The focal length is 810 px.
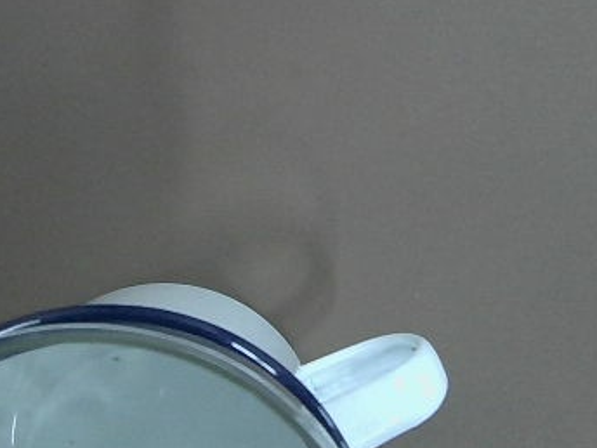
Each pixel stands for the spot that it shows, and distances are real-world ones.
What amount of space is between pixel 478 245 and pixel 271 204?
0.07 meters

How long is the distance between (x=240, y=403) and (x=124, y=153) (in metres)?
0.10

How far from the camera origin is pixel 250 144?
262mm

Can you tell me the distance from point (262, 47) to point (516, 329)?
0.413 ft

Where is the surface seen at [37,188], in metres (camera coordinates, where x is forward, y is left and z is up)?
(0.257, 0.082, 0.011)

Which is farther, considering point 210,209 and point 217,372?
point 210,209

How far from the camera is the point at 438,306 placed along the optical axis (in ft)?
0.88

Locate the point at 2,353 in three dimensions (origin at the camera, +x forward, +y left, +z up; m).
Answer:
(0.187, 0.067, -0.029)

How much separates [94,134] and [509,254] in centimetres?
14.1

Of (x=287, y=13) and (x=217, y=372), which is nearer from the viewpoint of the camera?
(x=217, y=372)

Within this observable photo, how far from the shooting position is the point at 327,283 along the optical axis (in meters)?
0.27

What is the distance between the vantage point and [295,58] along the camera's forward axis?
0.26 m

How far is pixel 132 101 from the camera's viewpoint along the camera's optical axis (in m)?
0.26

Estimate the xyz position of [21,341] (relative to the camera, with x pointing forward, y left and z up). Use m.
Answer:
(0.185, 0.062, -0.026)

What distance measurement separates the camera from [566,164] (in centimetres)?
27.0

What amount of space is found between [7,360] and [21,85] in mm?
101

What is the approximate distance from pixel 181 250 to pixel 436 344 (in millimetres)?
89

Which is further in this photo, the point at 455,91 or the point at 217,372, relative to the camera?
the point at 455,91

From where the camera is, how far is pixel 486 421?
27.1cm

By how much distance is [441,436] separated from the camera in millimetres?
270

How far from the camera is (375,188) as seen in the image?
0.27 meters
